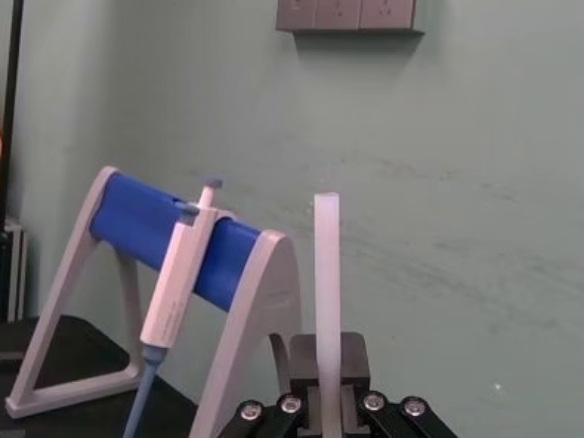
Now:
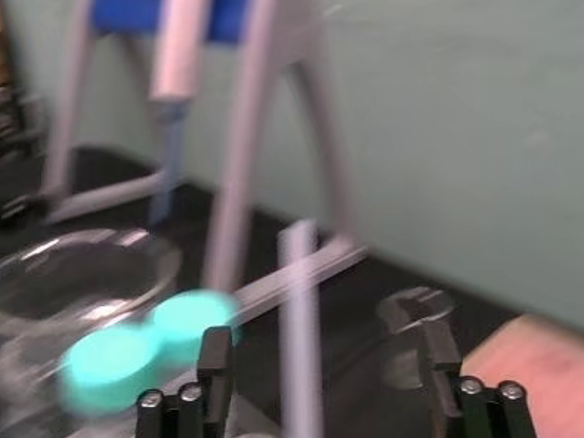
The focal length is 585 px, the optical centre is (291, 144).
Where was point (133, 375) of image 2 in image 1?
out of view
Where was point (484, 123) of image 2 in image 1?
[448, 360]
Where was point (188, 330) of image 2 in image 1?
out of view
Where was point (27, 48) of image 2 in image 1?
[22, 176]
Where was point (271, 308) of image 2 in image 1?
out of view
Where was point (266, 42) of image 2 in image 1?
[248, 319]
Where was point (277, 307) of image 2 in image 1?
out of view
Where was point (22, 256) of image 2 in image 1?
out of view
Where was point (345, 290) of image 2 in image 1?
out of view
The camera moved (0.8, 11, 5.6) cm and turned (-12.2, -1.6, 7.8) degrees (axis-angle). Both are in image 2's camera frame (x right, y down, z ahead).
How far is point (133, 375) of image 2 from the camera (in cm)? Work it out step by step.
In image 1: out of view, so can't triangulate
Depth by eye ≈ 20.8 cm
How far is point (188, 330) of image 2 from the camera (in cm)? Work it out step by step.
In image 1: out of view, so can't triangulate
Depth by eye ≈ 23.2 cm
